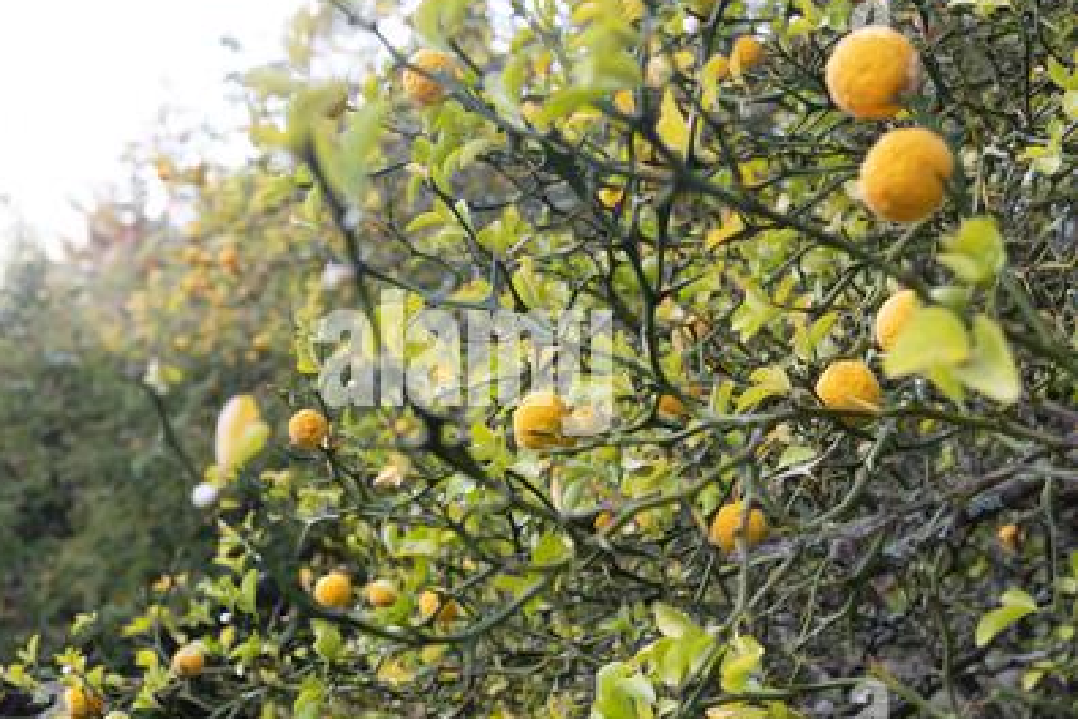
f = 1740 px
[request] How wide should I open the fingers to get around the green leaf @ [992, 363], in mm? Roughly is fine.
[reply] 22 millimetres
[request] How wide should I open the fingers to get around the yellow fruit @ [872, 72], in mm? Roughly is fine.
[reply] 41 millimetres
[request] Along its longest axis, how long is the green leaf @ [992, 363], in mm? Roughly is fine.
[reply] 33 millimetres
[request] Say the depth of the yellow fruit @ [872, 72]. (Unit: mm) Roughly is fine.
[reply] 756 millimetres
